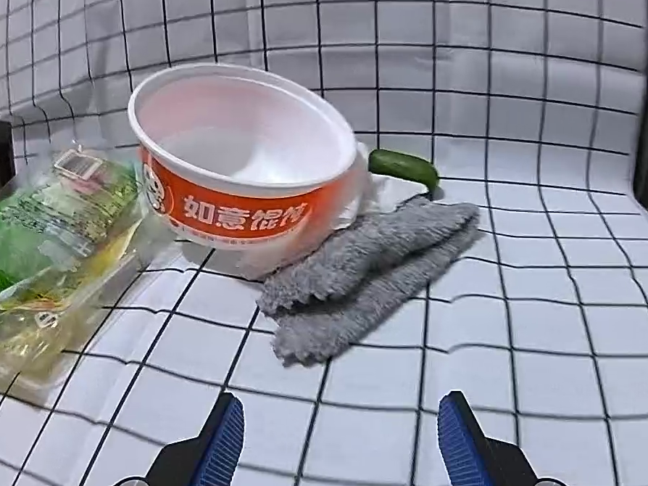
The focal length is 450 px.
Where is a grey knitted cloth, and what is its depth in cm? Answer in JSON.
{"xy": [323, 300], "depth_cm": 23.4}
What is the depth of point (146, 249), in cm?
29.4
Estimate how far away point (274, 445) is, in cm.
19.0
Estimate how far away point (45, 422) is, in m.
0.196
